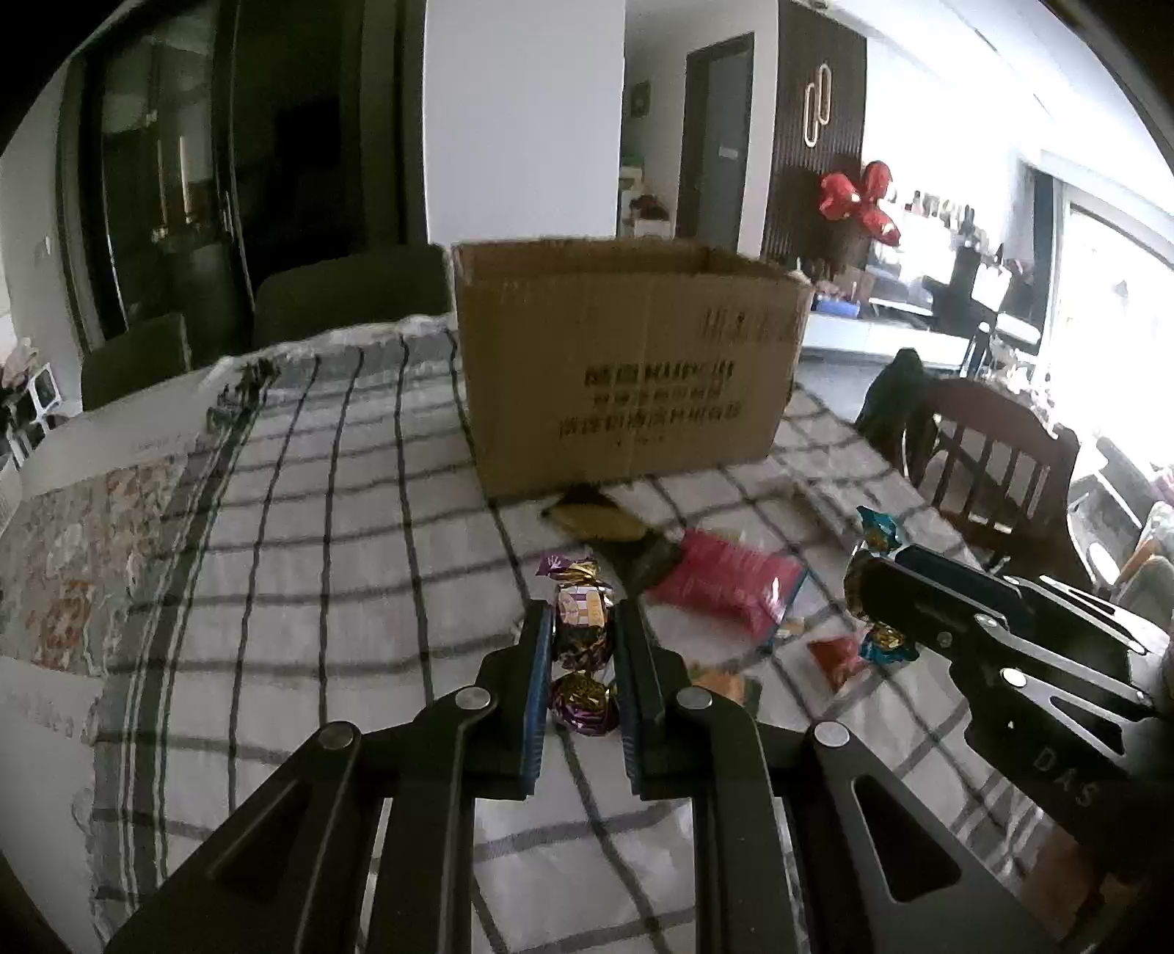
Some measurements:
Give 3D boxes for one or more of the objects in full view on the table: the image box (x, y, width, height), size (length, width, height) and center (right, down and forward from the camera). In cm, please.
1. red candy wrapper: [648, 529, 159, 110], [7.5, 4.9, 2.1], [8.0, 5.9, 23.7] cm

